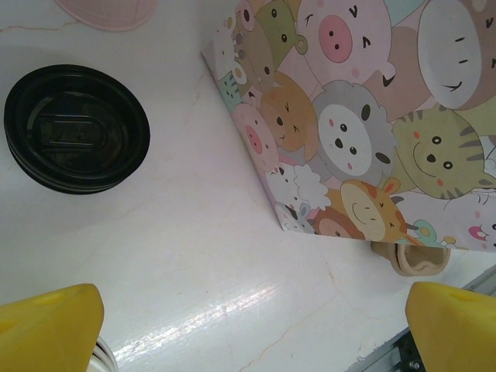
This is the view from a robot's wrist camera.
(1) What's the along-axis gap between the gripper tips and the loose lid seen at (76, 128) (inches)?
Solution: 6
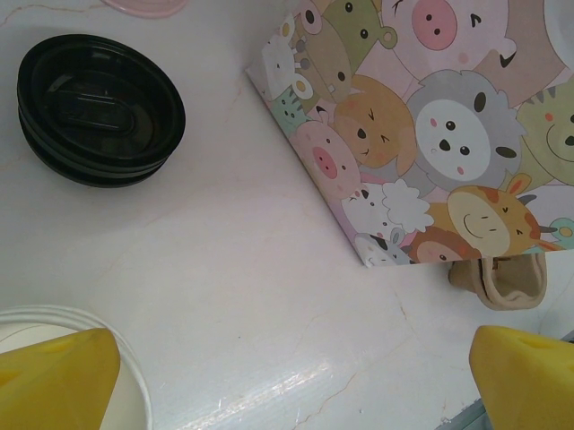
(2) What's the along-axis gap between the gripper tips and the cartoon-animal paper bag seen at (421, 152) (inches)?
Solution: 6
